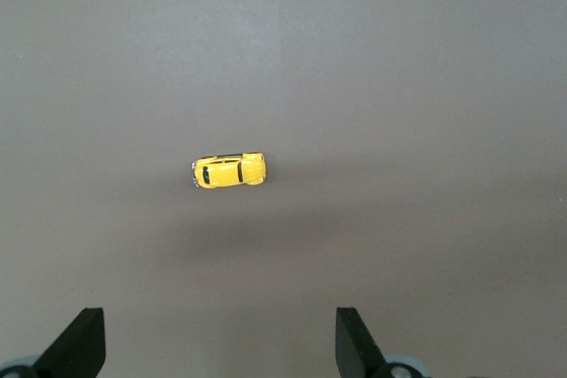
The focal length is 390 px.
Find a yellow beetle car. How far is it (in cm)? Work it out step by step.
Position in the image: (226, 170)
Edge pixels: (194, 173), (265, 167)
Size in pixels = sqrt((265 - 194)^2 + (173 - 167)^2) = 71 px
Actual size: about 10.5 cm
Distance = focal length * actual size / size in pixels = 390 * 10.5 / 71 = 57.7 cm
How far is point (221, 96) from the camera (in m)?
0.578
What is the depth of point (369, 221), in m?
0.611
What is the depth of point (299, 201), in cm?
60.7
